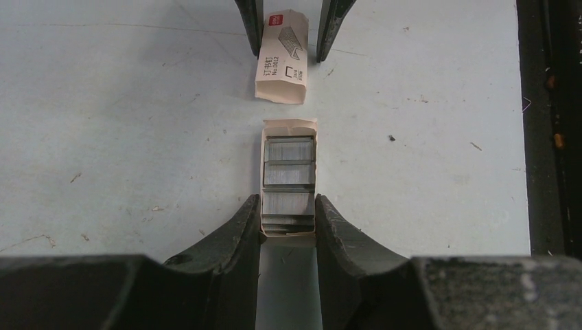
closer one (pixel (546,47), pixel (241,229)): pixel (241,229)
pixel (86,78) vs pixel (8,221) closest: pixel (8,221)
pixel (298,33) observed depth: 176 millimetres
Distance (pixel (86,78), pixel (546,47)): 319 millimetres
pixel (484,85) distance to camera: 178 millimetres
